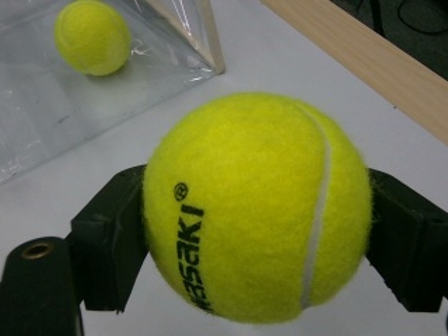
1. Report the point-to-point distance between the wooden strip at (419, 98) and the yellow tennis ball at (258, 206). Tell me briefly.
Just about 13.1 inches.
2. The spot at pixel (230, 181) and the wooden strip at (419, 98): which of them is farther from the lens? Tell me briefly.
the wooden strip at (419, 98)
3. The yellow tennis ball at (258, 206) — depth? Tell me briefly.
I'd say 2.5 inches.
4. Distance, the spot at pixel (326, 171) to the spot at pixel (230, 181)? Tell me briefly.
The distance is about 0.8 inches.
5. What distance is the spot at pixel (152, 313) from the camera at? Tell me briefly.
Depth: 8.1 inches.
